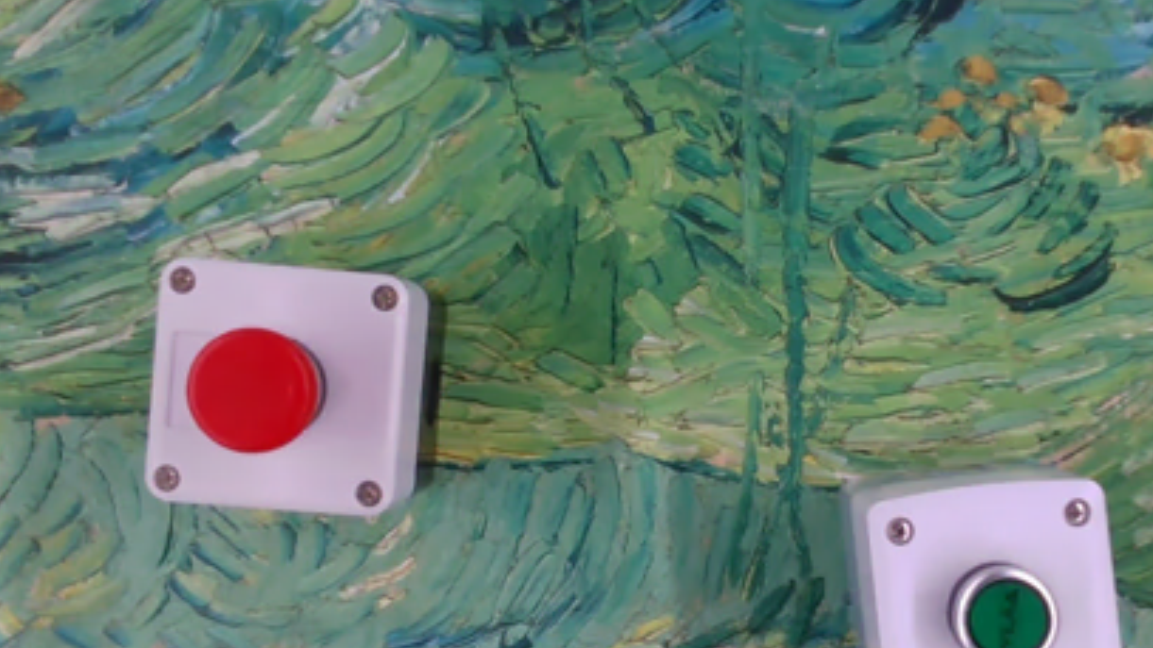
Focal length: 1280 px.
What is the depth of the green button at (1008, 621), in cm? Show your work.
Actual size ~ 2.3 cm
Endpoints: (967, 621), (1049, 621)
Size in pixels = 1049 - 967 = 82 px
Depth = focal length * actual size / size in pixels = 1280 * 2.3 / 82 = 35.9 cm
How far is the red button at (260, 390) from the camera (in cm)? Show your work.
Actual size ~ 3.6 cm
Endpoints: (188, 390), (321, 390)
Size in pixels = 321 - 188 = 133 px
Depth = focal length * actual size / size in pixels = 1280 * 3.6 / 133 = 34.6 cm
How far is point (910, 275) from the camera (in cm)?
44.8
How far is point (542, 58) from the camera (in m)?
0.45
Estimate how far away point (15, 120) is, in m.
0.44
